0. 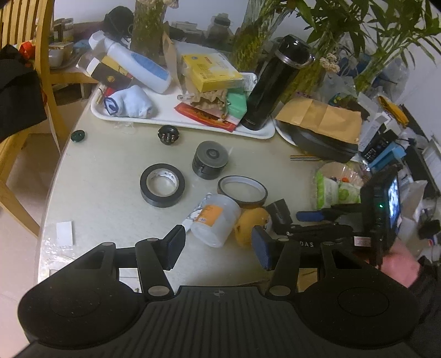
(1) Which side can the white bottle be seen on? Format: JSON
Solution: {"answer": "left"}
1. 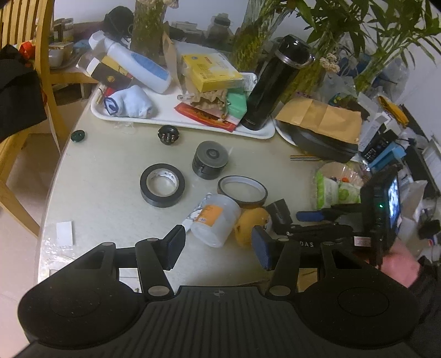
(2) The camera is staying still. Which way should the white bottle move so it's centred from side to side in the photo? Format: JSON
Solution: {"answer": "right"}
